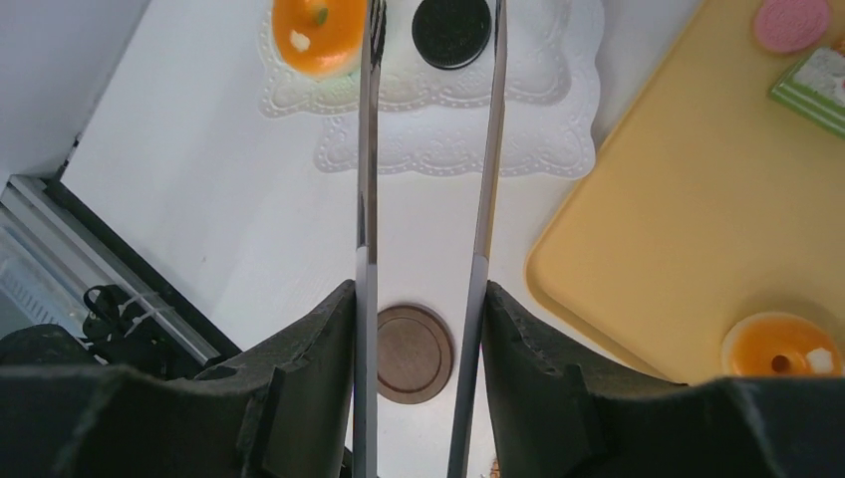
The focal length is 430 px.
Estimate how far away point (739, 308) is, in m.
0.321
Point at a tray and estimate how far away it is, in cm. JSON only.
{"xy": [691, 241], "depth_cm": 33.0}
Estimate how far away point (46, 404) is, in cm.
3.3
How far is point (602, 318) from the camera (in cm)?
34.7
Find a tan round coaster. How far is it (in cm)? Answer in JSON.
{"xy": [415, 343], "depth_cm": 38.8}
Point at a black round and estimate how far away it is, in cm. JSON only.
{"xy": [449, 27], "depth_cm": 24.2}
